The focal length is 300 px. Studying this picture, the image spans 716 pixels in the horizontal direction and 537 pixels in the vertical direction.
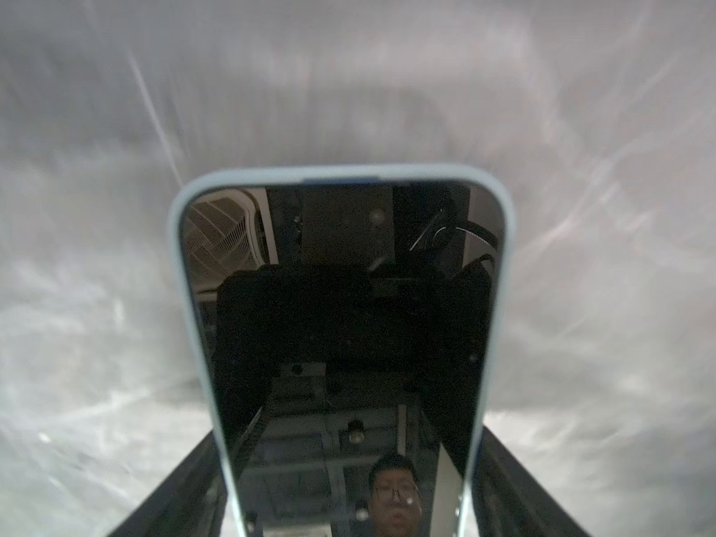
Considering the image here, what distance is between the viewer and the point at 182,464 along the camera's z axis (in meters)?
0.069

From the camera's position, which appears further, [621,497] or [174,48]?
[621,497]

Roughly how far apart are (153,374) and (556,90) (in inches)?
5.93

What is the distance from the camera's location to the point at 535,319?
99mm

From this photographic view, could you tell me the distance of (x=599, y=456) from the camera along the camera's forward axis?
11.2 cm

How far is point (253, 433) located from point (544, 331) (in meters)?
0.095

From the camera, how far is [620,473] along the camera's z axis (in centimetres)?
11.3

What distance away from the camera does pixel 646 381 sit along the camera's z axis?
104 mm

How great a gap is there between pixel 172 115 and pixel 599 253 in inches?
5.22

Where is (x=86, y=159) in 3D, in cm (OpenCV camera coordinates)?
(-8.0, -3.0, 8.7)

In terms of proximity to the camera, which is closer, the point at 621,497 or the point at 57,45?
the point at 57,45

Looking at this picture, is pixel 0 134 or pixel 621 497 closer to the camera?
pixel 0 134

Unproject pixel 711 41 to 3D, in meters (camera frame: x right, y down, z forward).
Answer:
(0.092, -0.055, 0.080)

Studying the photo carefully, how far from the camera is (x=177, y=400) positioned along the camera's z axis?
106mm

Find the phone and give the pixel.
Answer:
(340, 326)

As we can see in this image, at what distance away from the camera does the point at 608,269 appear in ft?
0.311

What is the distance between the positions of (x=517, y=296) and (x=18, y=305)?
0.540 ft

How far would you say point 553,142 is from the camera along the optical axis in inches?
3.39
